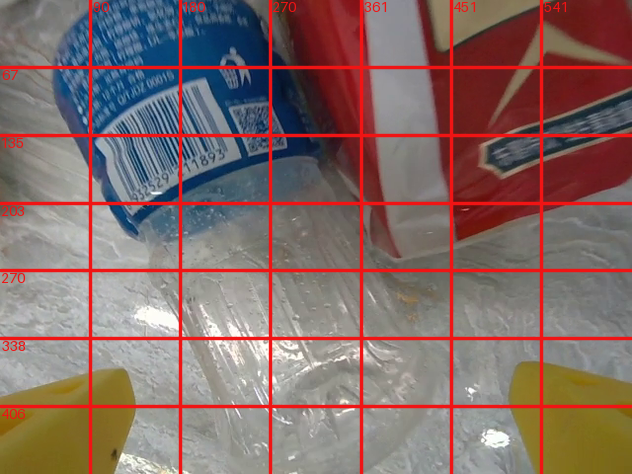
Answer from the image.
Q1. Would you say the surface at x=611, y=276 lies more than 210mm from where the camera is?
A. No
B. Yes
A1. A. No

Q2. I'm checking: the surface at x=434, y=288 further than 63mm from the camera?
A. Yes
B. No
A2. A. Yes

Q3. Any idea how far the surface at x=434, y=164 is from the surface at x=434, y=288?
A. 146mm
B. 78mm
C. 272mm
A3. B. 78mm

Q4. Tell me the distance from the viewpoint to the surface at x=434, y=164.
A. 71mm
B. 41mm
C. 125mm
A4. A. 71mm

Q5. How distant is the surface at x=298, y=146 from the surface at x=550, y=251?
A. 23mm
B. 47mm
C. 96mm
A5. C. 96mm

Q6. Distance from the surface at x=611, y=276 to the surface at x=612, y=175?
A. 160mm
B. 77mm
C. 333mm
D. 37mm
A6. B. 77mm

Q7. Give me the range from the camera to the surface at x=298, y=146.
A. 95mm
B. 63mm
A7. A. 95mm

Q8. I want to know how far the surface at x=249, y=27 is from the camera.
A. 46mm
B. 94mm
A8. B. 94mm

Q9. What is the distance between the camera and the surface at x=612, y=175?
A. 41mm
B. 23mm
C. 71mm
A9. C. 71mm

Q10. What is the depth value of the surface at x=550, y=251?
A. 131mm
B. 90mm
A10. A. 131mm

